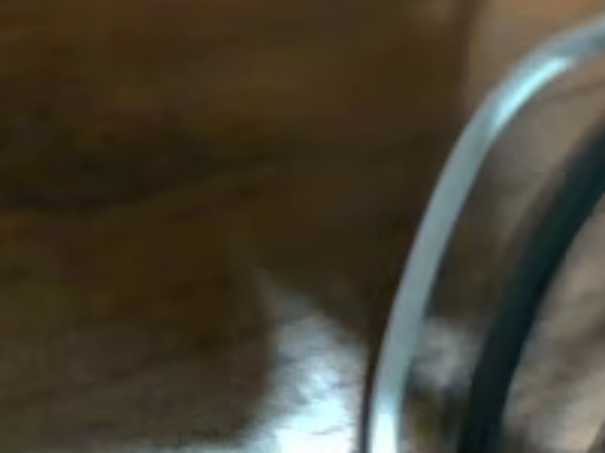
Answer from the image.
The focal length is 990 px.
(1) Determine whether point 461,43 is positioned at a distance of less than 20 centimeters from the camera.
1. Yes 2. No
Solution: 1.
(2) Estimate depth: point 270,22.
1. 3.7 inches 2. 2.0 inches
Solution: 1.
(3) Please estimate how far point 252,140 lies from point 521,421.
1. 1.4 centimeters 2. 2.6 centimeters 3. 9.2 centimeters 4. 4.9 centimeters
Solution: 4.
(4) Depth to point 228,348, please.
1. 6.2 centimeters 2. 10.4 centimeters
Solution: 2.
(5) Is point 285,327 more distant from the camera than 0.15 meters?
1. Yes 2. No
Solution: 2.
